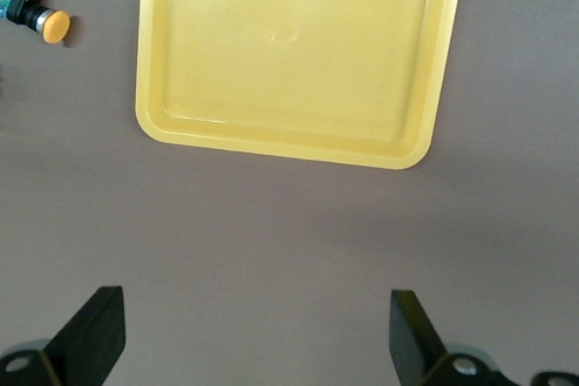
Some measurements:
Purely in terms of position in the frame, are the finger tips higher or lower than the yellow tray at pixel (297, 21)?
lower

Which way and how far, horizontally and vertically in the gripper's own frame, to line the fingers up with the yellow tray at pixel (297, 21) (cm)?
2.1 cm right and 14.5 cm up

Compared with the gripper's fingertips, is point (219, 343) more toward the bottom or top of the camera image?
bottom

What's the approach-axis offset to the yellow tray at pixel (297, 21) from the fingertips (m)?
0.364 m

